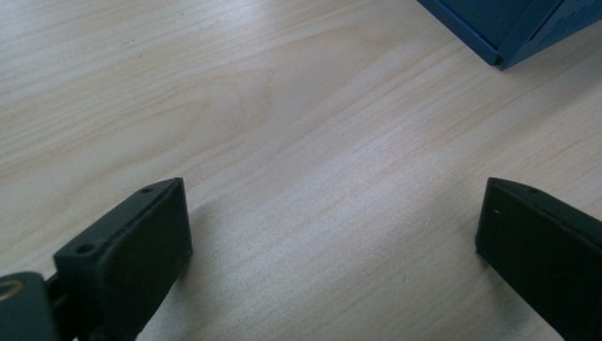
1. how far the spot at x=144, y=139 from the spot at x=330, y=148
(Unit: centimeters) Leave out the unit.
7.0
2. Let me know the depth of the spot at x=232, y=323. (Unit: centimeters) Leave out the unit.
8.9
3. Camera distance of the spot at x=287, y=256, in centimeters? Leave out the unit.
9.7
